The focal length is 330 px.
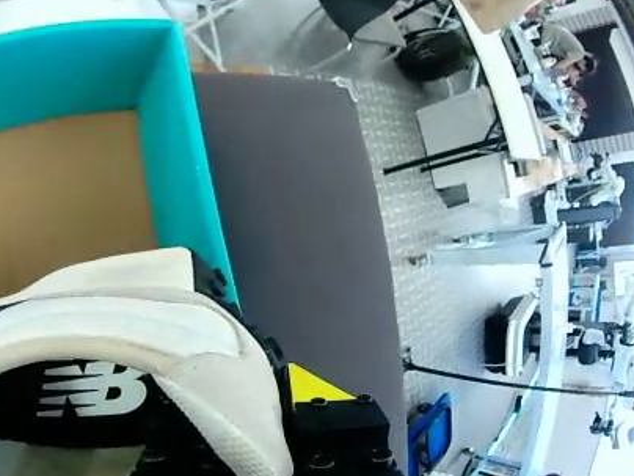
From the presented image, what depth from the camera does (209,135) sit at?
0.33 meters

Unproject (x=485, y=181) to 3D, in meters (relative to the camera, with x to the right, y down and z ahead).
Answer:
(0.996, -0.327, 1.739)

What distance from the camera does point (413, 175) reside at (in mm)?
1858

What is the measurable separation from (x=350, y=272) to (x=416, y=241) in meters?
1.48

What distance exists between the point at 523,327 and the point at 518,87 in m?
1.78

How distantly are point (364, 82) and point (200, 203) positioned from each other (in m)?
1.75

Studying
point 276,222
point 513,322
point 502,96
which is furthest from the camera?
point 513,322

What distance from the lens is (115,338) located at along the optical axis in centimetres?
6.3

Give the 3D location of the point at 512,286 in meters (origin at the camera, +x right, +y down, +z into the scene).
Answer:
(1.945, 0.456, 2.830)

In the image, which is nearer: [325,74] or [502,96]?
[502,96]

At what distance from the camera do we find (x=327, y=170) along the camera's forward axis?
42.9cm

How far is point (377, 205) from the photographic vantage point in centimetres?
48.4

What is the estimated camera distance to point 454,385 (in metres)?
2.04

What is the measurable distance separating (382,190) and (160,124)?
152.7 centimetres

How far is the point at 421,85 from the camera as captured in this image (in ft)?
6.75

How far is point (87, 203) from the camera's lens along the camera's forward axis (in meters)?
0.24

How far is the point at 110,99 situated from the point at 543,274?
5.437 ft

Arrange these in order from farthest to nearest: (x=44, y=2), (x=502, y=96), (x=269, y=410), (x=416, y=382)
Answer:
(x=416, y=382)
(x=502, y=96)
(x=44, y=2)
(x=269, y=410)

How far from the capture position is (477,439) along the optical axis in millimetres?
2439

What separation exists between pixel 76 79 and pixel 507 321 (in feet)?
9.26

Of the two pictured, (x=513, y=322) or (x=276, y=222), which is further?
(x=513, y=322)

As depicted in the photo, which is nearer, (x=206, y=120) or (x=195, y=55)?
(x=206, y=120)

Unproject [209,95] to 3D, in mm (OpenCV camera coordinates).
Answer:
(-117, -163, 335)
